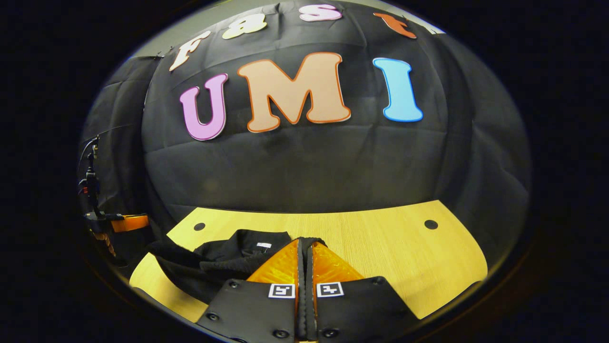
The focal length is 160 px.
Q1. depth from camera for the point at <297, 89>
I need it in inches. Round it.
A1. 16

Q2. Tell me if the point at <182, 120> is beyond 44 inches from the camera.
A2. no

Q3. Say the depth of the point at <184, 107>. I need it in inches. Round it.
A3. 18

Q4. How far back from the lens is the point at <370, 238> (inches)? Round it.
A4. 15

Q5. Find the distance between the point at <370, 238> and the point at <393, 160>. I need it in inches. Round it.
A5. 12

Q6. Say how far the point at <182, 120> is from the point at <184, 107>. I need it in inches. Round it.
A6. 3

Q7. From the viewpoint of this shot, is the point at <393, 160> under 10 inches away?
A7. no

